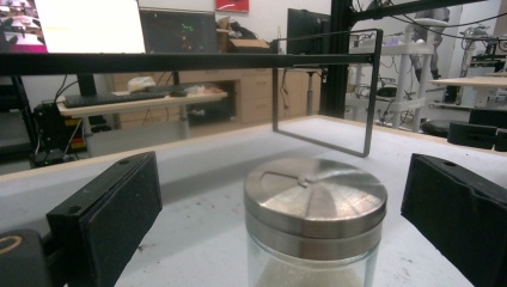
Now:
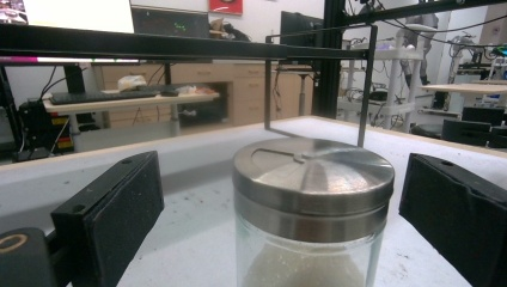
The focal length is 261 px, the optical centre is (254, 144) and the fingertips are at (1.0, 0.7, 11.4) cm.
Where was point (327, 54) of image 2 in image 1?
[332, 60]
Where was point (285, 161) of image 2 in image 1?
[290, 184]
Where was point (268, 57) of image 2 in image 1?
[274, 67]
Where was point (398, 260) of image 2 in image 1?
[402, 264]
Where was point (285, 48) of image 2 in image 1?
[291, 57]
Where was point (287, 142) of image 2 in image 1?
[292, 164]
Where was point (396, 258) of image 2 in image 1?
[399, 262]
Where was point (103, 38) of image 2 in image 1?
[111, 59]
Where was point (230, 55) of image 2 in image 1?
[237, 67]
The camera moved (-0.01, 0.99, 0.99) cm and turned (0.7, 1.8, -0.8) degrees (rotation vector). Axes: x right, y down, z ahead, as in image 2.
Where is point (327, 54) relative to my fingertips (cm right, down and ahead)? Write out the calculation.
Match in image 1: (332, 60)
Lens distortion: small
Corrected for the turn = (332, 60) rotated by (-0.7, -1.8, 0.8) degrees = (324, 65)
Parallax in y = 65 - 54 = 11 px
Pixels from centre = 65 - 144 = -79 px
Depth = (focal length * move down - pixels from centre * move ahead) / parallax = (261 * 0.99 - (-79) * 0.99) / 11 = (258.39 - (-78.21)) / 11 = 336.6 / 11 = 30.6 cm
Right of the camera = (x - centre x) * depth / focal length = (327 - 254) * 30.6 / 261 = 8.6 cm
Down from the camera = (y - centre y) * depth / focal length = (54 - 144) * 30.6 / 261 = -10.6 cm
From the fingertips = (right, down, depth) - fingertips = (8.6, -10.6, 30.6) - (1.0, 0.7, 11.4) = (7.6, -11.3, 19.2) cm
Would closing now pinch that exact spot? no
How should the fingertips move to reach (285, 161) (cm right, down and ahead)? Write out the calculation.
Match in image 1: (290, 184)
Lens distortion: small
Corrected for the turn = (290, 184) rotated by (-0.7, -1.8, 0.8) degrees = (281, 188)
Parallax in y = 188 - 161 = 27 px
Pixels from centre = 188 - 144 = 44 px
Depth = (focal length * move down - pixels from centre * move ahead) / parallax = (261 * 0.99 - 44 * 0.99) / 27 = (258.39 - 43.56) / 27 = 214.83 / 27 = 8.0 cm
Right of the camera = (x - centre x) * depth / focal length = (285 - 254) * 8.0 / 261 = 1.0 cm
Down from the camera = (y - centre y) * depth / focal length = (161 - 144) * 8.0 / 261 = 0.5 cm
From the fingertips = (right, down, depth) - fingertips = (1.0, 0.5, 8.0) - (1.0, 0.7, 11.4) = (0.0, -0.2, -3.4) cm
Would closing now pinch that exact spot? maybe
